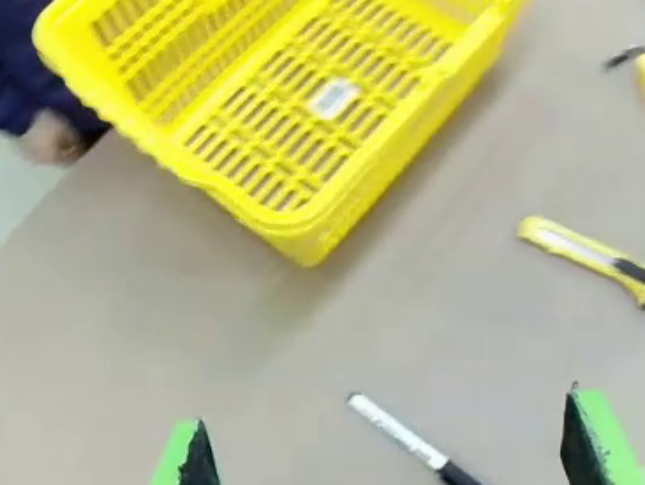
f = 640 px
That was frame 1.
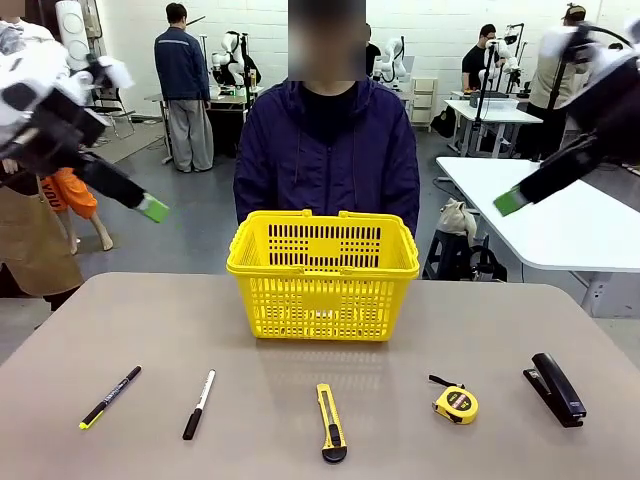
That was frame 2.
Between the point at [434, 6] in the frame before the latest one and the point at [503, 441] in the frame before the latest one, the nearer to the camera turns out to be the point at [503, 441] in the frame before the latest one.
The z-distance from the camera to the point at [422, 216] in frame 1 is 0.541 m.
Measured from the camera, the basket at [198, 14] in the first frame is 0.510 m away.
